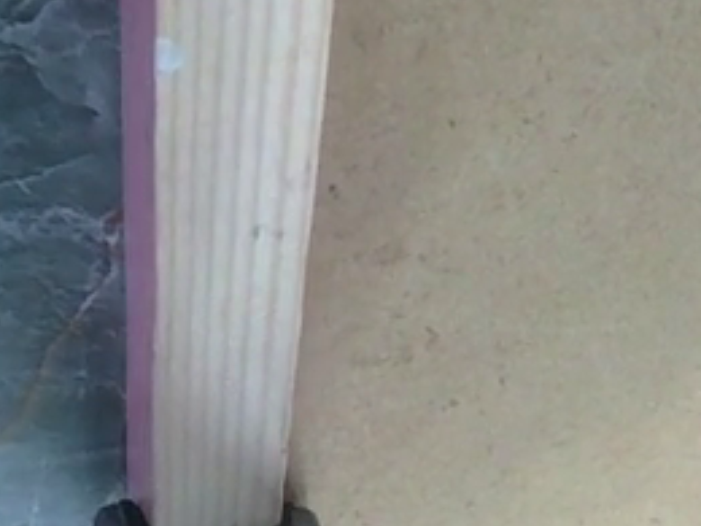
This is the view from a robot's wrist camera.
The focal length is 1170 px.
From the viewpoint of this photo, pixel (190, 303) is 11.9 cm away.
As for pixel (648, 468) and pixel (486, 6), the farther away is pixel (648, 468).
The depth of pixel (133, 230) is 12.3 cm.
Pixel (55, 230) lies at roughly 12.6 cm from the camera.
